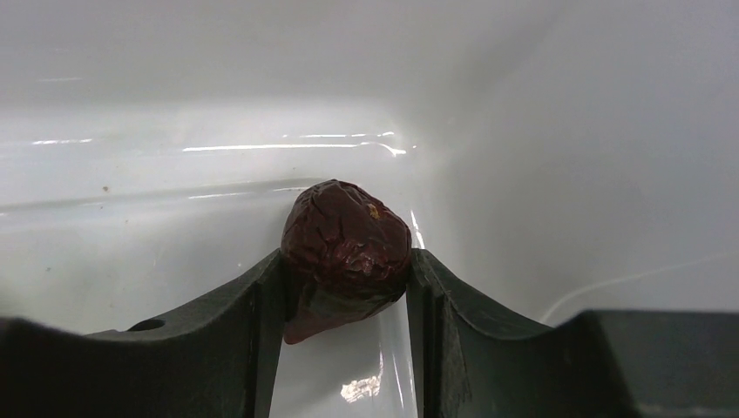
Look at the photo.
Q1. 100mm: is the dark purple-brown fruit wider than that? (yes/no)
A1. no

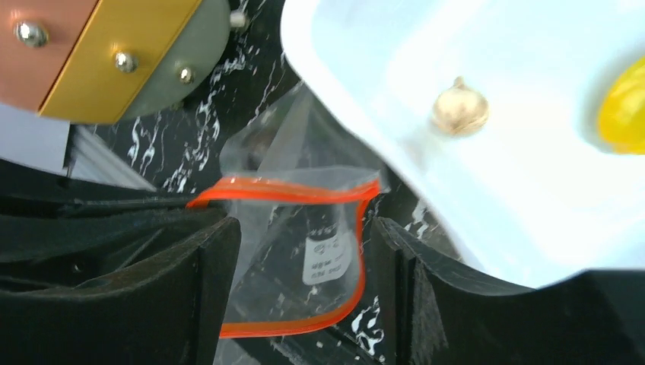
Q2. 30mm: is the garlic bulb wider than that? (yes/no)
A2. yes

